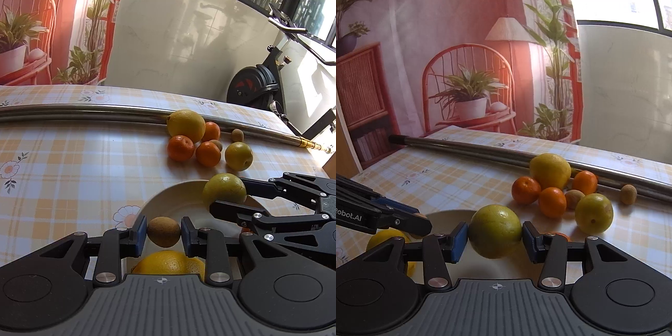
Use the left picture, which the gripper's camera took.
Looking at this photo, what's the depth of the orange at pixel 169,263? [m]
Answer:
0.12 meters
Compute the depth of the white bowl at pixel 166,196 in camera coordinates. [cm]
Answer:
20 centimeters
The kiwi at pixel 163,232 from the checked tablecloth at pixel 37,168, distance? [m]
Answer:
0.19 meters
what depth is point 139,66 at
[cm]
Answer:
123 centimeters
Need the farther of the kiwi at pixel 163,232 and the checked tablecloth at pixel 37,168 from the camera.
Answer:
the checked tablecloth
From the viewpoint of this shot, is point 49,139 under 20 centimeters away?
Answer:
no
